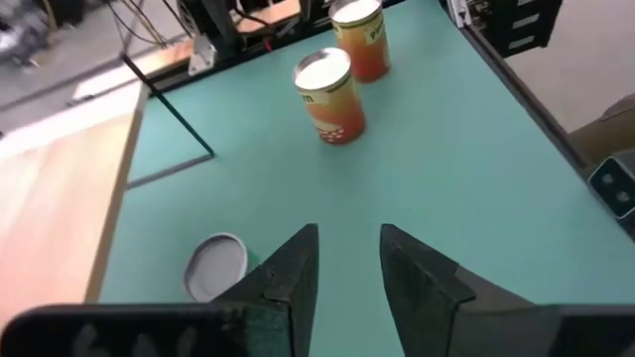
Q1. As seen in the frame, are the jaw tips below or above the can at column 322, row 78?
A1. Below

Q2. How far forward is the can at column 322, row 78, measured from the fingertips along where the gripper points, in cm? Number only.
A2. 26.8

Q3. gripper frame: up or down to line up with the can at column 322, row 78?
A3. up

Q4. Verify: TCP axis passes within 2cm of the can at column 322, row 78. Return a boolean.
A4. False

